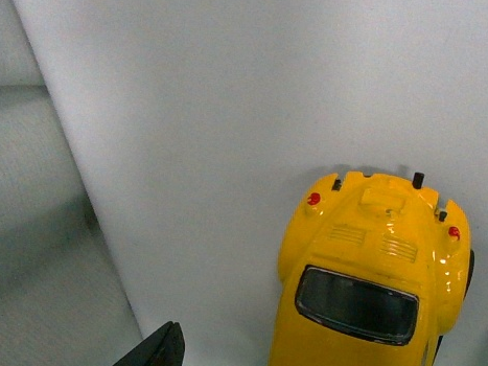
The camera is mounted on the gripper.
How big is the gap between the gripper tips and the yellow beetle toy?
Answer: I estimate 1.7 cm.
